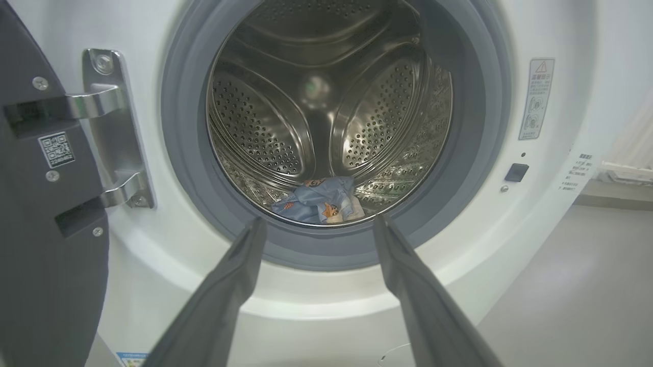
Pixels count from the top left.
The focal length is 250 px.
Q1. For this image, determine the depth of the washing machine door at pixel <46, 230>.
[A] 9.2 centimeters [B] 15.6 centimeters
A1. [B] 15.6 centimeters

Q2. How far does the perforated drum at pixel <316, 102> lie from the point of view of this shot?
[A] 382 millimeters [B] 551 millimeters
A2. [B] 551 millimeters

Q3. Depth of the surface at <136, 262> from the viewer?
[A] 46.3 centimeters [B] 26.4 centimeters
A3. [B] 26.4 centimeters

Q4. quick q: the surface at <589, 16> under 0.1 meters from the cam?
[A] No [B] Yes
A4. [A] No

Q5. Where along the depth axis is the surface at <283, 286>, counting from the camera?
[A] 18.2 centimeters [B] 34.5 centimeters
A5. [B] 34.5 centimeters

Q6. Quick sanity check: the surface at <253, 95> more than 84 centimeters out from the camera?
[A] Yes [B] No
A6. [B] No

